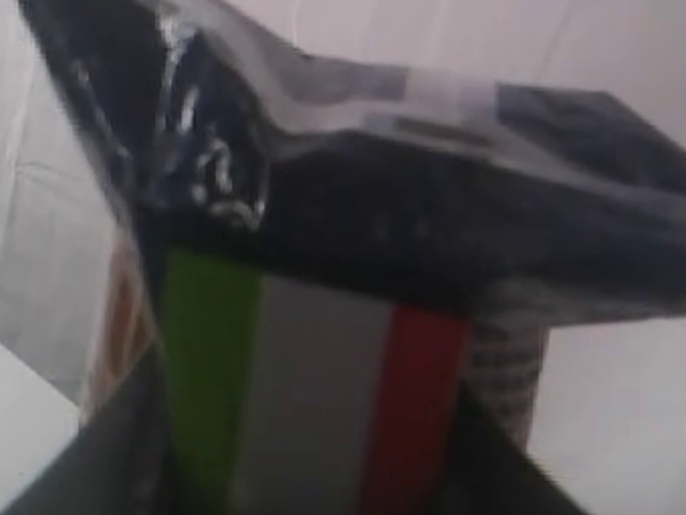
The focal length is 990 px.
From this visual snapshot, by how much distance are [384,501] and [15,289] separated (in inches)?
31.74

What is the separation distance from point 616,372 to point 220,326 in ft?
1.669

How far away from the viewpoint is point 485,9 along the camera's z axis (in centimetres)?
53.7

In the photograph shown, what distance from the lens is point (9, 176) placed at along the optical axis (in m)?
0.808

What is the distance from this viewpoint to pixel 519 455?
9.3cm

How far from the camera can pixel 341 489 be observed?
0.081 meters

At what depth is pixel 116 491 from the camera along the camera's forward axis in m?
0.084

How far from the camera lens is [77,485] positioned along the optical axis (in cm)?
8.4

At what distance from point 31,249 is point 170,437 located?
0.762m

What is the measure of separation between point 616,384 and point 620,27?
19.3cm

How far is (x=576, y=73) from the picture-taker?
522 mm

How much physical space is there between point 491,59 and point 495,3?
3.1 cm

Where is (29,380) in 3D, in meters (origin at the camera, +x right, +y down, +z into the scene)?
(-0.199, 0.078, 0.635)

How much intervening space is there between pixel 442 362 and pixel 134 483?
0.028m

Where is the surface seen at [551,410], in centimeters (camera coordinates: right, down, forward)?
(11.8, 8.6, 58.6)

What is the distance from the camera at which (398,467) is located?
82mm

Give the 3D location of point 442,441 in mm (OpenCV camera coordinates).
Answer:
(9, 16, 92)

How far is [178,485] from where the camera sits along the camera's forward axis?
92 millimetres
